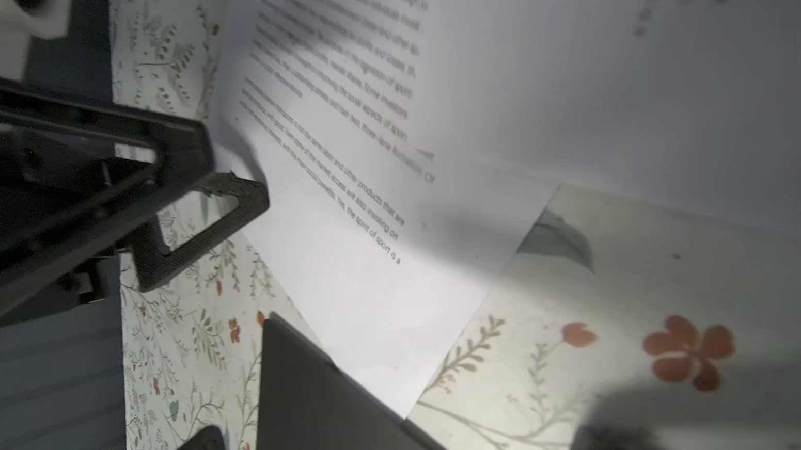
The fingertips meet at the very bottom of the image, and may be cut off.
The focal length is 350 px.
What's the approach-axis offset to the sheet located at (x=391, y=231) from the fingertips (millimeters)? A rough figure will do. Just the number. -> 64
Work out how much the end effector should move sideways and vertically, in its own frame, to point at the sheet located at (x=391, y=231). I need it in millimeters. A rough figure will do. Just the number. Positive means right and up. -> -2, 32
